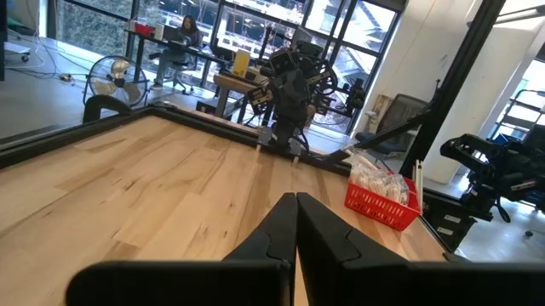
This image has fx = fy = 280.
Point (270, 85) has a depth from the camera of 583 millimeters.
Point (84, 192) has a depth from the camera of 372 millimeters.
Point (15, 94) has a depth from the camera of 2703 millimeters.
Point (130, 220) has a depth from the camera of 349 millimeters.
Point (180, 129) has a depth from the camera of 716 millimeters.
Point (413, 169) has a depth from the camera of 739 millimeters.
